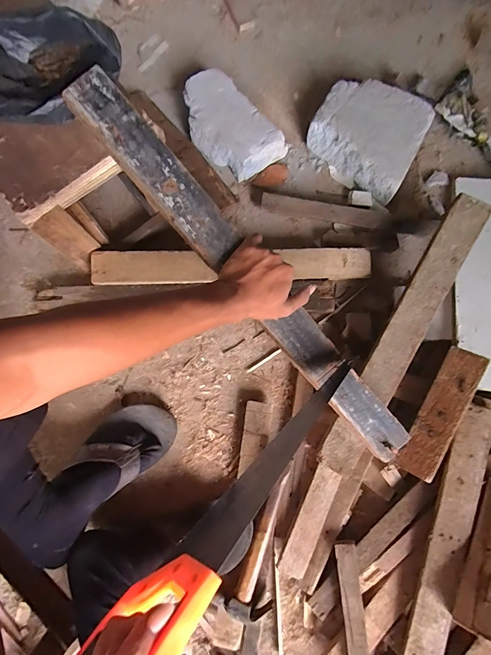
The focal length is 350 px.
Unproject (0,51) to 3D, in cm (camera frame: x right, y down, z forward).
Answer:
(-30.7, -34.7, 43.8)

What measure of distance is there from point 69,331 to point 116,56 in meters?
0.407

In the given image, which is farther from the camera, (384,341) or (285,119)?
(285,119)

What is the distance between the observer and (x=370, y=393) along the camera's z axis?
51.2 centimetres

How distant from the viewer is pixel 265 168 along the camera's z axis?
2.303 ft

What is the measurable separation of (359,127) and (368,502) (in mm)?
672

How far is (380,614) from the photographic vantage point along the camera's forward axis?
54.3 cm

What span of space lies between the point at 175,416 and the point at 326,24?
0.901 m

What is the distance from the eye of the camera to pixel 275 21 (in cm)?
77.6

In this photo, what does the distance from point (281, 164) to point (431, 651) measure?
849 millimetres

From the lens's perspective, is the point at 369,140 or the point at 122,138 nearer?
the point at 122,138

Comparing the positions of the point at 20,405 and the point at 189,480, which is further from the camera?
the point at 189,480

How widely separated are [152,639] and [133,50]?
3.291 feet

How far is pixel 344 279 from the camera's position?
0.644 meters

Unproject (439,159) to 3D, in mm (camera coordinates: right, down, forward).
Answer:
(393, -340, 706)

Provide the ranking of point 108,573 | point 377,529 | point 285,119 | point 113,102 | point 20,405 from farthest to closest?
point 285,119
point 377,529
point 108,573
point 113,102
point 20,405

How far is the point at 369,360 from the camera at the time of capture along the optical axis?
569 mm

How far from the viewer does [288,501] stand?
0.581 m

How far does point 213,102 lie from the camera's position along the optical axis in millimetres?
661

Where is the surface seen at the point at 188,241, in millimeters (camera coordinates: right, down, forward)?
(-76, -115, 465)

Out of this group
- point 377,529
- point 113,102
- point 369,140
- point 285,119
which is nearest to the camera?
point 113,102

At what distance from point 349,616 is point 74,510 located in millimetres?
442

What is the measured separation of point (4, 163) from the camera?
0.476 metres
